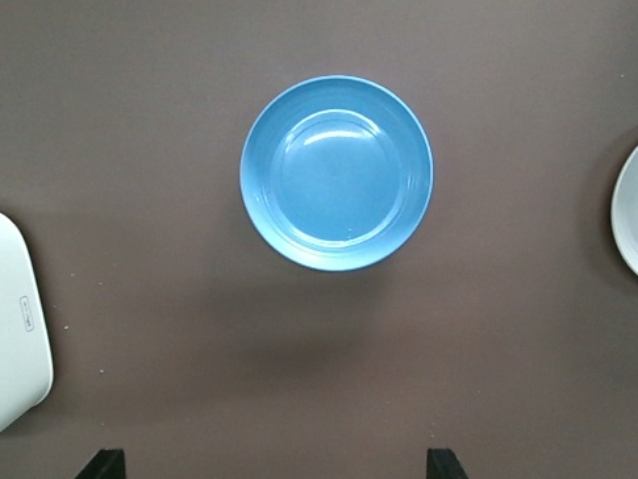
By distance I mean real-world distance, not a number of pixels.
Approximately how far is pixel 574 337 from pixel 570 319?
0.023 m

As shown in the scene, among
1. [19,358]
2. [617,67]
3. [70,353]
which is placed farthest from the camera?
[70,353]

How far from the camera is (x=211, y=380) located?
0.584 metres

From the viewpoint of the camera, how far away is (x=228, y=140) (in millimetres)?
547

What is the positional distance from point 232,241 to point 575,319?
1.304 ft

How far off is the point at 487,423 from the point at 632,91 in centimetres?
39.7

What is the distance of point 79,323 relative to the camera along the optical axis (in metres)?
0.572

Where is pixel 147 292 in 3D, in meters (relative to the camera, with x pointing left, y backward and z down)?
(0.193, -0.569, 0.060)

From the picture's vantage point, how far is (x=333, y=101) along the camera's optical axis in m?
0.533

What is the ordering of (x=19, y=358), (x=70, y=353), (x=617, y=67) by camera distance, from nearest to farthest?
(x=19, y=358), (x=617, y=67), (x=70, y=353)

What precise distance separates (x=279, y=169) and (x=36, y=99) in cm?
26.8

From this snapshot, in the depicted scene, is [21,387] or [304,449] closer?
[21,387]

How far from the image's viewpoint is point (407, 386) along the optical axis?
0.587m

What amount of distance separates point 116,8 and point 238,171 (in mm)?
205

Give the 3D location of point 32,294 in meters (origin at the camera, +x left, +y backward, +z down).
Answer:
(0.310, -0.540, 0.059)

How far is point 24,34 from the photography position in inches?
20.87

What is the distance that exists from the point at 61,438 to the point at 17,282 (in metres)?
0.209

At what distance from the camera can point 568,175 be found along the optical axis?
0.555 meters

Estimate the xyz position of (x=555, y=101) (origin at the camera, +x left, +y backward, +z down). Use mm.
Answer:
(-248, -544, -144)

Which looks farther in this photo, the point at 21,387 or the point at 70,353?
the point at 70,353

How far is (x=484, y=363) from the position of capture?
584 millimetres

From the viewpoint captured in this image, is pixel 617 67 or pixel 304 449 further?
pixel 304 449

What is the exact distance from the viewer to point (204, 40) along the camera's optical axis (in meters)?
0.533
